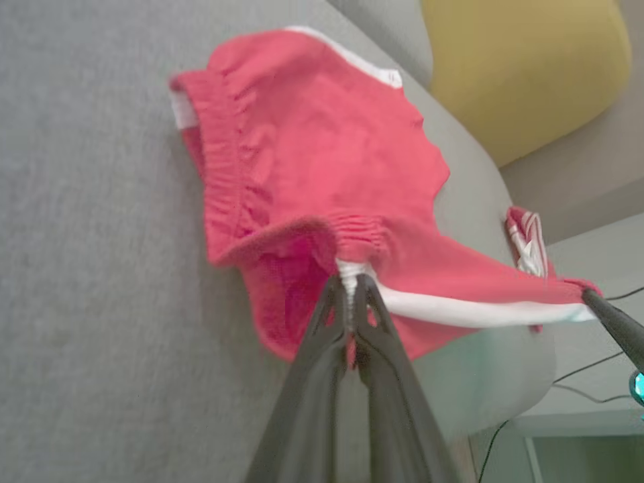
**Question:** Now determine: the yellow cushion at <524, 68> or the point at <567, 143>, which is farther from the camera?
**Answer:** point at <567, 143>

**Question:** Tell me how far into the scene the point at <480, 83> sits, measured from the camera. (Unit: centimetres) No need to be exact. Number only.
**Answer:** 71

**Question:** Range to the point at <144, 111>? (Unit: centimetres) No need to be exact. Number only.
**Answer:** 17

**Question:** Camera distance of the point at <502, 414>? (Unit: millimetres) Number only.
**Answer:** 366

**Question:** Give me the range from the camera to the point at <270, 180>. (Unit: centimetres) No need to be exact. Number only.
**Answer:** 19

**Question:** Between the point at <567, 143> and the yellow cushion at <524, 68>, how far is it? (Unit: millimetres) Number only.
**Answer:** 298

